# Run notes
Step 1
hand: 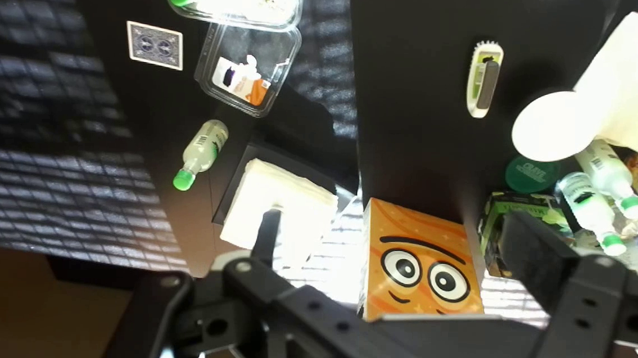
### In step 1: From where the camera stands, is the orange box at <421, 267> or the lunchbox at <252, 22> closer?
the lunchbox

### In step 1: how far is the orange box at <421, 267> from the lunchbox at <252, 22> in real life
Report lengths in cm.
48.1 centimeters

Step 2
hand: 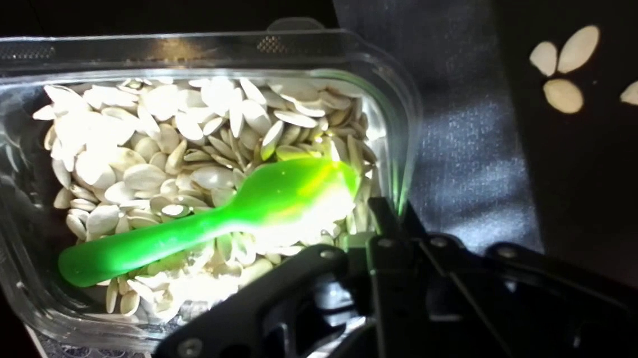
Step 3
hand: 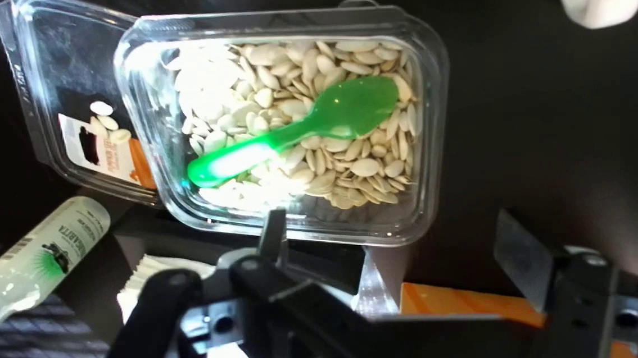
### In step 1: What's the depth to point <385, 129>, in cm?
71.7 centimeters

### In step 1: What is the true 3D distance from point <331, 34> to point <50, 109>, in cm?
55.0 centimeters

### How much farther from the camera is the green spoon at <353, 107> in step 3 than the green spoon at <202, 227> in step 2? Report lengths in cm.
10.3 centimeters

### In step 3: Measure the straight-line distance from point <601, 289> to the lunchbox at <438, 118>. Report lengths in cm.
18.9 centimeters

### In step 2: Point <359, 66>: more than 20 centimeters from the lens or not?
no

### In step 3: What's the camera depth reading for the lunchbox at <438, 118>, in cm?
27.6 centimeters

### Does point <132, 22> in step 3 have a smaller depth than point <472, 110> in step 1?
yes

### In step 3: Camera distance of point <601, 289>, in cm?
9.9 centimeters

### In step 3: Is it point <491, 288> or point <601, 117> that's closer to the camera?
point <601, 117>

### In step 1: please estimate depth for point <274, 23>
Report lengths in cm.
57.4 centimeters

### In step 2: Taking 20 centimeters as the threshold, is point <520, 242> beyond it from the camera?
yes

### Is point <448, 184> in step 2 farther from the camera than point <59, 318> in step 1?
no

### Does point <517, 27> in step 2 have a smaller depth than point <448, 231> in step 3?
yes

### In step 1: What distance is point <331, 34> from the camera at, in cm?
62.9 centimeters

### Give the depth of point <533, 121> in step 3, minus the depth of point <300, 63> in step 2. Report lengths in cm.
12.3 centimeters

